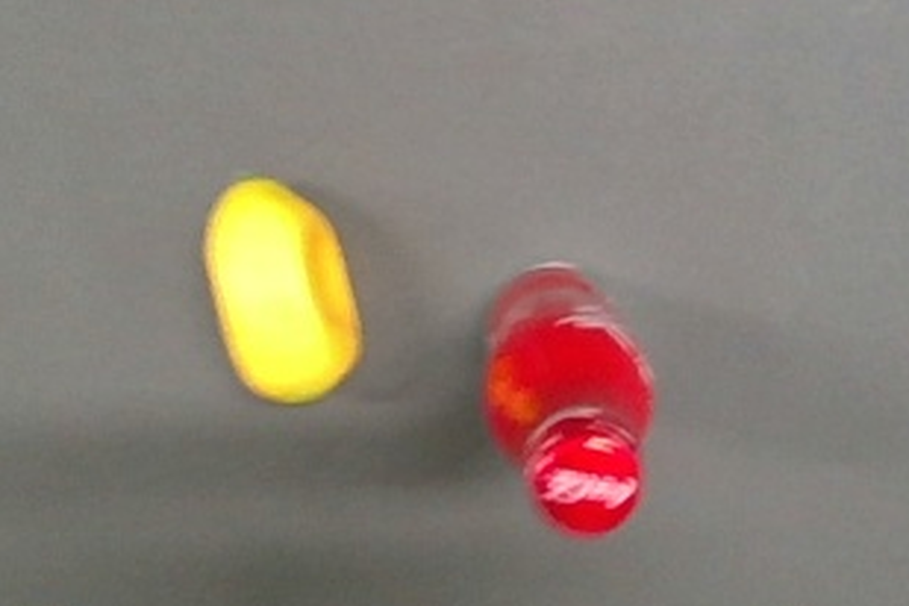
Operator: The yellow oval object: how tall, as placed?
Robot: 5.1 cm
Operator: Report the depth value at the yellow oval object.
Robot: 39.4 cm
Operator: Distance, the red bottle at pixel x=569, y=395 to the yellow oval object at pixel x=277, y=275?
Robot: 13.8 cm
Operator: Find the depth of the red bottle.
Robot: 29.6 cm
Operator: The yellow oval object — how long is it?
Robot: 8.2 cm
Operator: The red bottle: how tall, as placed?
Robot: 18.4 cm
